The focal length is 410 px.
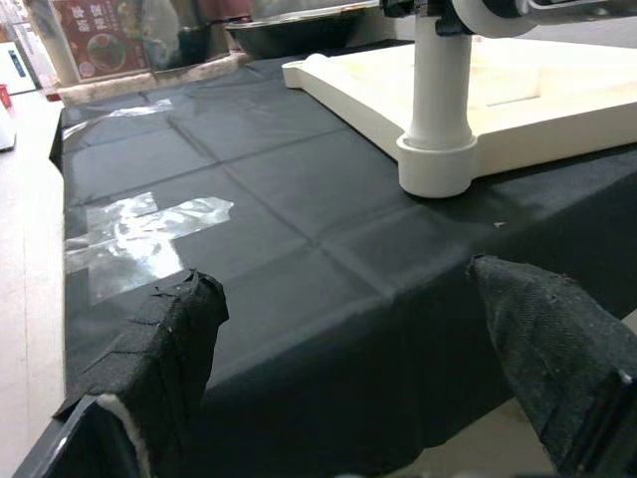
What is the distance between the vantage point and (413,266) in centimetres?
24.1

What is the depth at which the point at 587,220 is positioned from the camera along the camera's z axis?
27.6cm

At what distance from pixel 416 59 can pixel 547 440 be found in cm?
24.9

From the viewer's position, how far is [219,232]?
29.9 centimetres

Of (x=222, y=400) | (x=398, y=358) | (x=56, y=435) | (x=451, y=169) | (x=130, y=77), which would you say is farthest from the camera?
(x=130, y=77)

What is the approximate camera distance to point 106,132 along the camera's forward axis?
0.584 metres

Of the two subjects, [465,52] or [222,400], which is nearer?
[222,400]

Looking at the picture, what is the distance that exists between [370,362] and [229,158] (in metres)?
0.296

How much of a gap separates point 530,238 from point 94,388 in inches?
10.02

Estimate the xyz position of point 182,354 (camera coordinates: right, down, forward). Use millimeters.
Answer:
(-27, 23, 79)

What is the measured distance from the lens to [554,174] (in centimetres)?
31.9

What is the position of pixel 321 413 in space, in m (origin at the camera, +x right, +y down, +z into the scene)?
(-0.002, 0.088, 0.202)

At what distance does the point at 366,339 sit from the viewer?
0.206 m

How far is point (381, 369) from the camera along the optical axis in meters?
0.213

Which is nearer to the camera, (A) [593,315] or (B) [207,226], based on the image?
(A) [593,315]

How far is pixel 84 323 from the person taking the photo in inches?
8.80

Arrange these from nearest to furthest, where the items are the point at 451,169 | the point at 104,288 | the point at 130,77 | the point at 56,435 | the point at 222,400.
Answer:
1. the point at 56,435
2. the point at 222,400
3. the point at 104,288
4. the point at 451,169
5. the point at 130,77

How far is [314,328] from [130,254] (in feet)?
0.507

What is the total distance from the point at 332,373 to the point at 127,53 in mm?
1223

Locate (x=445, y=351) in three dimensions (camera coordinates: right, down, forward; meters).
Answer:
(0.068, 0.065, 0.232)

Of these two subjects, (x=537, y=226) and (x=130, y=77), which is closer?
(x=537, y=226)

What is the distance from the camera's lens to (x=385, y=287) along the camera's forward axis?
0.227 metres
